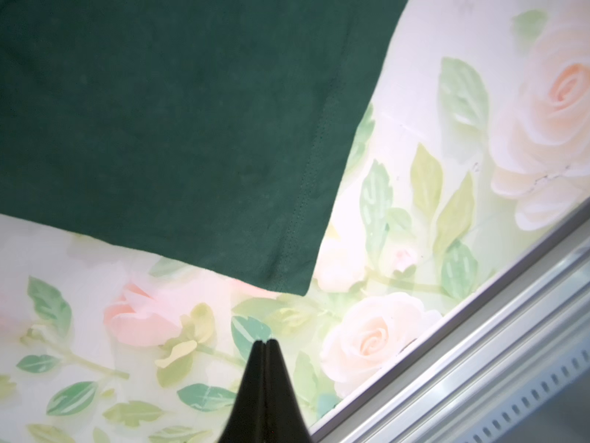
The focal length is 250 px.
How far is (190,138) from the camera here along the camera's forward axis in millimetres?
125

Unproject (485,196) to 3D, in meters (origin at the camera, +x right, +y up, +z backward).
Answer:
(0.128, 0.016, -0.184)

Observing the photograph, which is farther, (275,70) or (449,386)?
(449,386)

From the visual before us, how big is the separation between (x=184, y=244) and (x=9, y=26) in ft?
0.397

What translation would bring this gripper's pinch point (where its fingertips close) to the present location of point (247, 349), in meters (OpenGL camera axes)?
(-0.024, -0.036, -0.078)

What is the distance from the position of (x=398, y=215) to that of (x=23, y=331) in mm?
242

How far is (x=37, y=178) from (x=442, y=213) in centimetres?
24.0

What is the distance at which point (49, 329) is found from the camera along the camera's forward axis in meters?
0.136

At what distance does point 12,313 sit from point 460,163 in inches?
11.26

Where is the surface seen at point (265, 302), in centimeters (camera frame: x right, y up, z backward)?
(-2.1, -5.0, -16.7)

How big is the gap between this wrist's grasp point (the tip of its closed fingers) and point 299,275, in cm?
7.2

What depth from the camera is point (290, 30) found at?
4.83 inches

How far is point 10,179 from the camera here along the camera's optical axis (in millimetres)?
109

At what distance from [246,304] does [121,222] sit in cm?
8.9

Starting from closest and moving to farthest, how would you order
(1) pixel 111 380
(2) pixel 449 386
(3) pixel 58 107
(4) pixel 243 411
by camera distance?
(4) pixel 243 411 < (3) pixel 58 107 < (1) pixel 111 380 < (2) pixel 449 386

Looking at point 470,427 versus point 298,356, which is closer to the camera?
point 298,356

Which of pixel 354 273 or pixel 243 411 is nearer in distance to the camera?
pixel 243 411

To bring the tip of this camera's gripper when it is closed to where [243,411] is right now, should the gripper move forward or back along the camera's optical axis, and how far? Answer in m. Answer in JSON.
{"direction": "back", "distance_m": 0.033}

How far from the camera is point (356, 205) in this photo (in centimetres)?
16.2

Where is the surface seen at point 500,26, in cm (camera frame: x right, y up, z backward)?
(11.6, 10.4, -15.2)

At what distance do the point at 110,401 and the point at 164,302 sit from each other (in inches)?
3.22

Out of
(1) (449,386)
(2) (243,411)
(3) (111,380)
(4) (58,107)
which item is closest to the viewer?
(2) (243,411)

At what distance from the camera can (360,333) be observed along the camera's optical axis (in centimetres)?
19.4

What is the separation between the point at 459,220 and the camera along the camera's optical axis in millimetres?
185

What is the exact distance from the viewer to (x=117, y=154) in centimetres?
11.8

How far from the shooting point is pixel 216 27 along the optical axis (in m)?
0.114

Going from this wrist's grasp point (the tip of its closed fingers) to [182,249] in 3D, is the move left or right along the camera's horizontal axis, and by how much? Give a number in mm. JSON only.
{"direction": "left", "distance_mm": 57}
